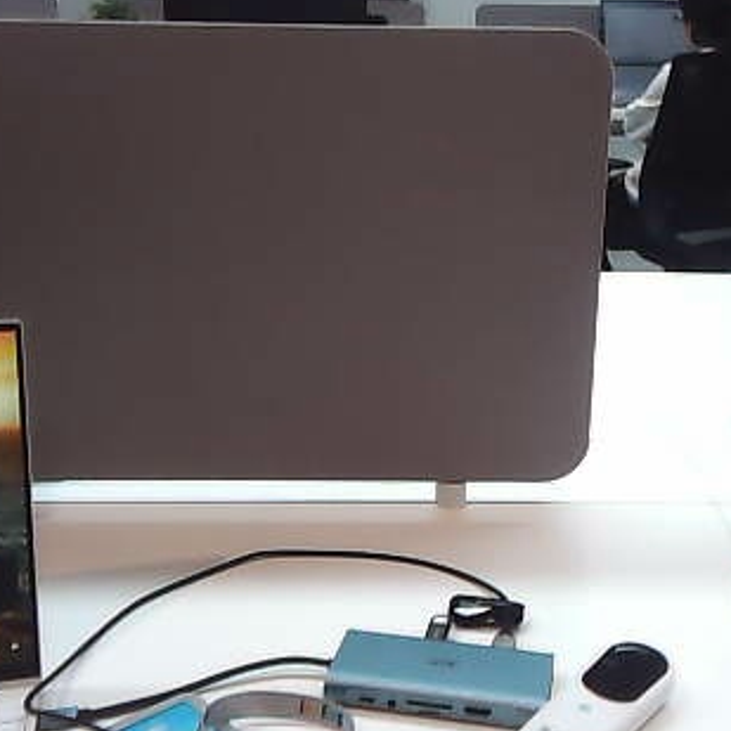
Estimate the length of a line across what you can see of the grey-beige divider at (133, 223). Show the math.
True size ≈ 31.5 cm
Edges: (131, 480), (136, 25)
Size in pixels = √((136 - 131)² + (480 - 25)²) = 455 px
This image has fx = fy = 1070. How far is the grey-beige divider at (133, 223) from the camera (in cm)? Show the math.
Distance = focal length × true size / size in pixels = 1070 × 31.5 / 455 = 74.1 cm
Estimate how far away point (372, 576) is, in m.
0.703
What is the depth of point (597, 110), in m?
0.705
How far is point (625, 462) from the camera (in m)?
0.883
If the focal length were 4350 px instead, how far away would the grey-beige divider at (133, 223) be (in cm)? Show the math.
Distance = focal length × true size / size in pixels = 4350 × 31.5 / 455 = 301.2 cm
